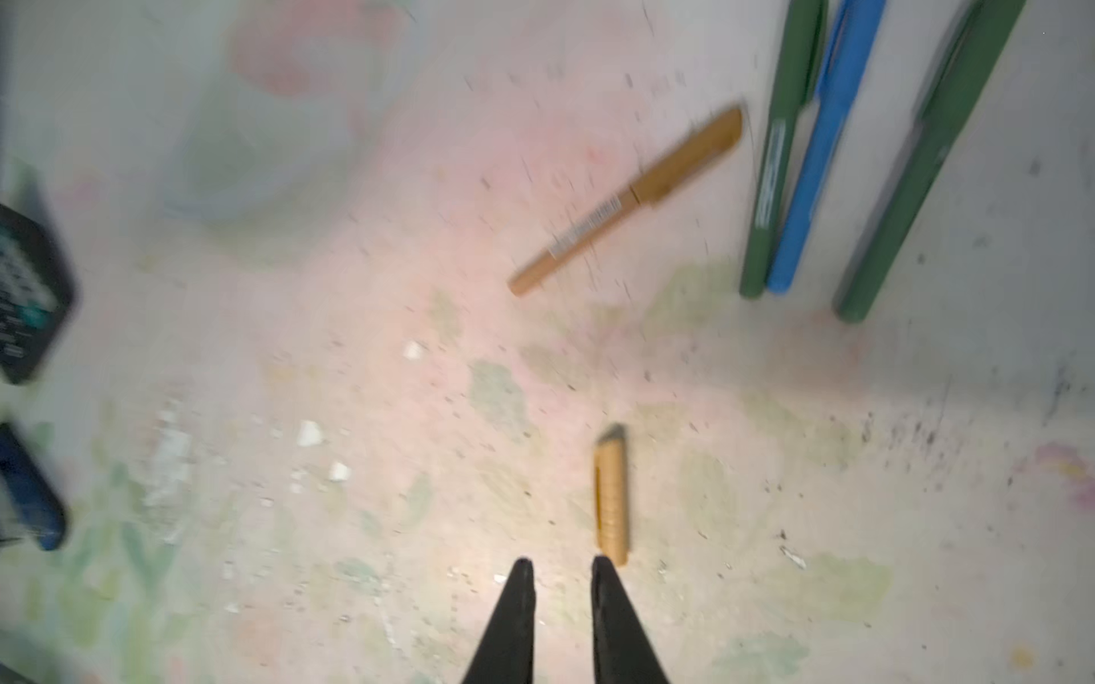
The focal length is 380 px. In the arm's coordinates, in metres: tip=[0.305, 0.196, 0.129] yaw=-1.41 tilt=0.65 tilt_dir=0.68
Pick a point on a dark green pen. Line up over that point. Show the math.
Dark green pen: at (982, 32)
Going straight down, the gripper lands at: (627, 482)
Offset right in the picture: about 0.145 m
Offset up in the picture: about 0.177 m
Picture right, in the arm's axes = (cos(yaw), sin(yaw)) = (cos(-1.41), sin(-1.41)) = (0.160, -0.987)
Picture up, in the arm's axes = (-sin(yaw), cos(yaw)) = (0.987, 0.160)
Move = offset right * picture right + offset up * picture up = 0.145 * (0.160, -0.987) + 0.177 * (0.987, 0.160) = (0.198, -0.115) m
New position = tip + move = (0.305, 0.196) + (0.198, -0.115) = (0.503, 0.081) m
Distance to move = sqrt(0.198^2 + (-0.115)^2) = 0.229 m
Lined up before moving (within 0.02 m)? 0.229 >= 0.02, so no
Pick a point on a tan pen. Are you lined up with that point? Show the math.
Tan pen: at (716, 138)
Going straight down, the gripper lands at: (627, 482)
Offset right in the picture: about 0.047 m
Offset up in the picture: about 0.154 m
Picture right, in the arm's axes = (cos(yaw), sin(yaw)) = (cos(-1.41), sin(-1.41)) = (0.160, -0.987)
Picture up, in the arm's axes = (-sin(yaw), cos(yaw)) = (0.987, 0.160)
Move = offset right * picture right + offset up * picture up = 0.047 * (0.160, -0.987) + 0.154 * (0.987, 0.160) = (0.160, -0.022) m
New position = tip + move = (0.305, 0.196) + (0.160, -0.022) = (0.465, 0.174) m
Distance to move = sqrt(0.160^2 + (-0.022)^2) = 0.162 m
Lined up (within 0.02 m)? 0.162 >= 0.02, so no
